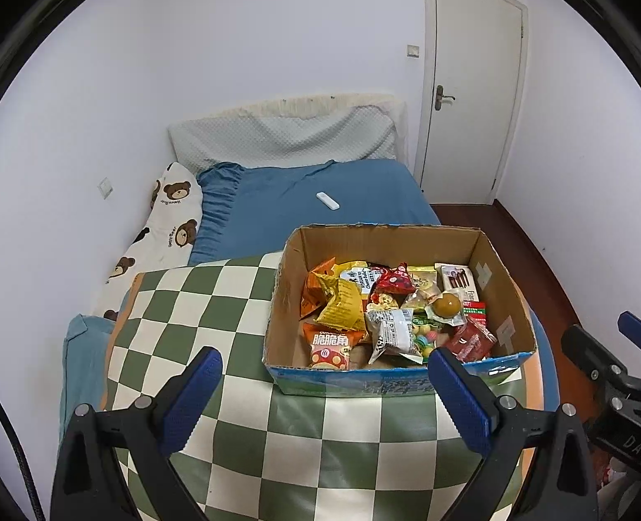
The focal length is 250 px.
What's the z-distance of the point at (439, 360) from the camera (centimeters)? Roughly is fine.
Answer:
~9 centimeters.
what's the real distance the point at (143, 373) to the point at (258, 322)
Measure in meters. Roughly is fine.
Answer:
~0.23 meters.
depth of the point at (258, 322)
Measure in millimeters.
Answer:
~375 millimeters.
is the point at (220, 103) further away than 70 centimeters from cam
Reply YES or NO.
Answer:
YES.
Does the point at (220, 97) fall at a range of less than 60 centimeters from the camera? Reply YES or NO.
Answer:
NO.
